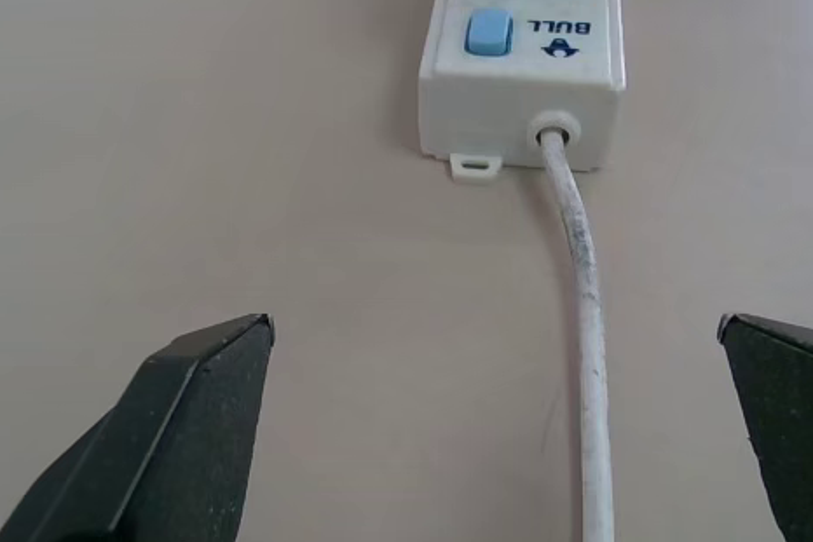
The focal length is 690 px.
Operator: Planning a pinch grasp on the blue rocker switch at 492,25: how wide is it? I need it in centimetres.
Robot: 1.2 centimetres
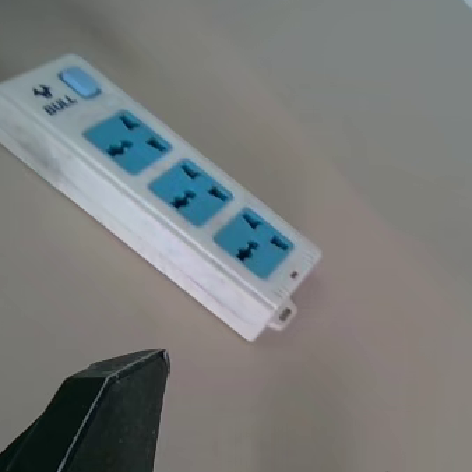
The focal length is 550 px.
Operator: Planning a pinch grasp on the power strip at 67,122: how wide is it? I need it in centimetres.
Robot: 6.2 centimetres
